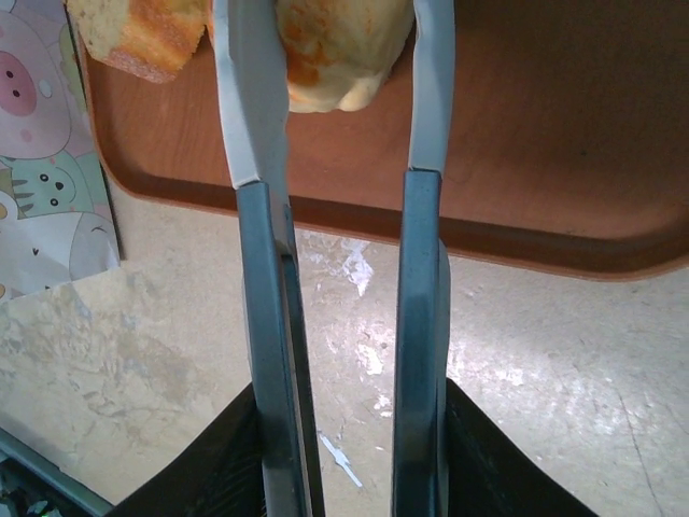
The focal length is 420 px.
Give a pixel on any roll, and its distance along the optical axis in centimetres.
(334, 54), 11.6 centimeters

From this vantage point, how far off is pixel (472, 253), in centimetres?
Approx. 14.1 centimeters

